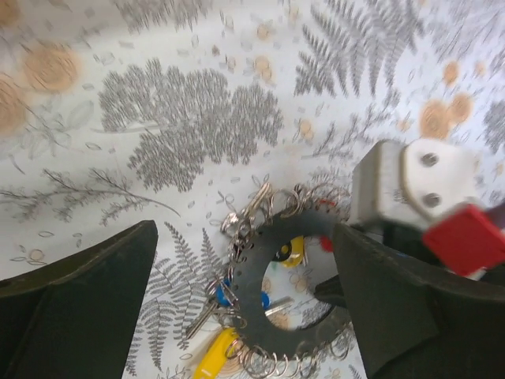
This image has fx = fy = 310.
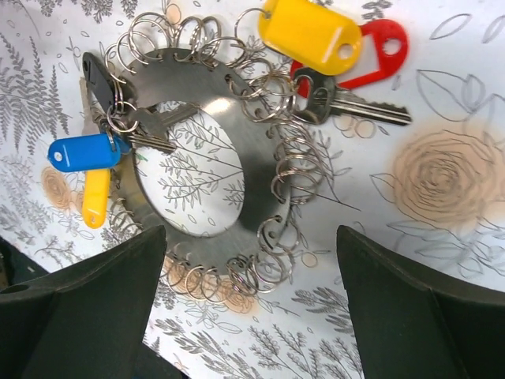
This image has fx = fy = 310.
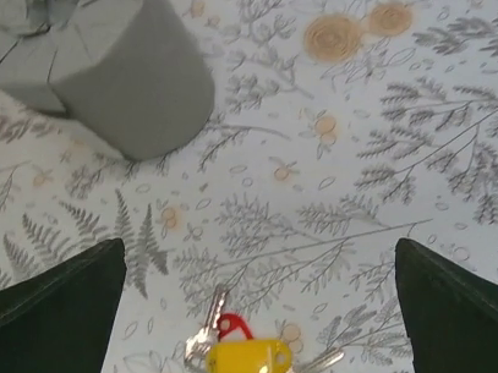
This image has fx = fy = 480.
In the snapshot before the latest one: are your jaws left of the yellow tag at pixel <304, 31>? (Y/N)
Y
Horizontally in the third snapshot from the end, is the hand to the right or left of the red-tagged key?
left
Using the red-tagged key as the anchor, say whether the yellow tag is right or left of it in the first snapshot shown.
left
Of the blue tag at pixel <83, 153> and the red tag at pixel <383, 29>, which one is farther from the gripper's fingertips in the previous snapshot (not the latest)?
the blue tag
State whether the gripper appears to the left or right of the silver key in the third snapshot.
right
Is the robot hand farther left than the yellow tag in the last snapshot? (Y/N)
N
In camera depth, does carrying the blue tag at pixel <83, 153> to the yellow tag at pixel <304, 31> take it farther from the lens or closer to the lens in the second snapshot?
closer
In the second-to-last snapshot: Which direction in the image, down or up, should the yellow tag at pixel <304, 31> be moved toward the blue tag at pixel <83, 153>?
down
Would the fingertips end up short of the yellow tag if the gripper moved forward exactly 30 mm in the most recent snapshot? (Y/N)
N
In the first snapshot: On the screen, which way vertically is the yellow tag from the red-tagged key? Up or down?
down
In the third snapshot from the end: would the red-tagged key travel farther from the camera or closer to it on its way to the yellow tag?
farther
